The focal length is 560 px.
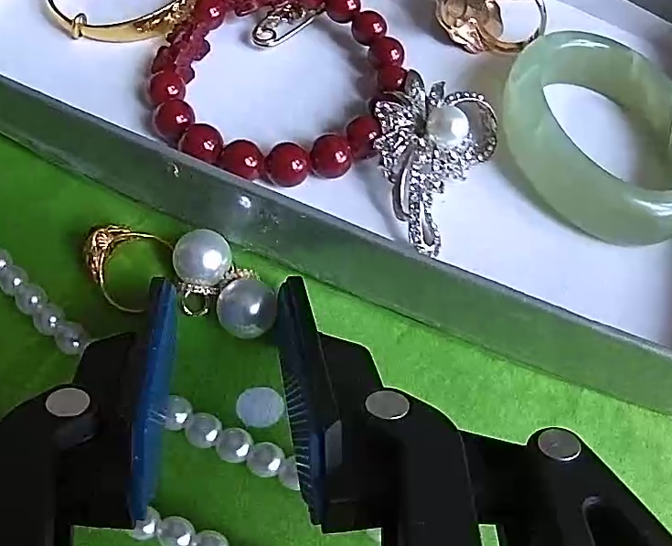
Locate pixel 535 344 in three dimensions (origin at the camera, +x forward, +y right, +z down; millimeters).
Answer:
(125, 46, 18)

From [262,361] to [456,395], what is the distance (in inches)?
1.84

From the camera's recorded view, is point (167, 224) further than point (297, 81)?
No

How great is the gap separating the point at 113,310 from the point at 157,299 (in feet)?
0.075

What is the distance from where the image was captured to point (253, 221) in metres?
0.123

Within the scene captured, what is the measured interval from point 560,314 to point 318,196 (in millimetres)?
71

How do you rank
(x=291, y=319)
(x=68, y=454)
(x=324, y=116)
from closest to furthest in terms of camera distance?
(x=68, y=454) < (x=291, y=319) < (x=324, y=116)

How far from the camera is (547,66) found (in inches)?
6.56

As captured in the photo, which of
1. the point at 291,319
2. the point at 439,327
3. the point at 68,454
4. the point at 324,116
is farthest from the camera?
the point at 324,116

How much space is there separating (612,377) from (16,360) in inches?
5.59

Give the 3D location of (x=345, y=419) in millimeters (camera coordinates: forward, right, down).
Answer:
(87, 2, 23)

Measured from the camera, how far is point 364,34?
0.168 m

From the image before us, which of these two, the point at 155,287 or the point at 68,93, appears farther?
the point at 68,93

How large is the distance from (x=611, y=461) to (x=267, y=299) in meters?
0.099

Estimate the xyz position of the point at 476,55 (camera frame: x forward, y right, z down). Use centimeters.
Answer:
(18.5, 5.2, -7.4)

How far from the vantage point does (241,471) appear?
0.381 ft

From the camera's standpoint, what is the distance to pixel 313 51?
0.174m

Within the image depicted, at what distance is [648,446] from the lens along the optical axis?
132 millimetres

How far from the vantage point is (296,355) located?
0.343 ft

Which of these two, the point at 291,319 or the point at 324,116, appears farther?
the point at 324,116

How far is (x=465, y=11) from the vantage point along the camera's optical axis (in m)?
0.181

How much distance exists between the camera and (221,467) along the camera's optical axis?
11.6 centimetres

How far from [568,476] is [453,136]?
0.317 feet
